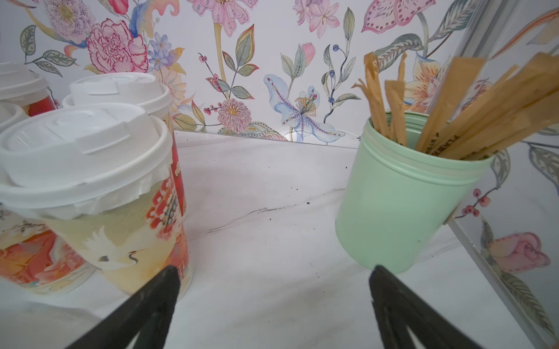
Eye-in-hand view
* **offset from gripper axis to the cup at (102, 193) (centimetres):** 9 left, then 3 up
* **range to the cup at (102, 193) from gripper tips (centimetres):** 10
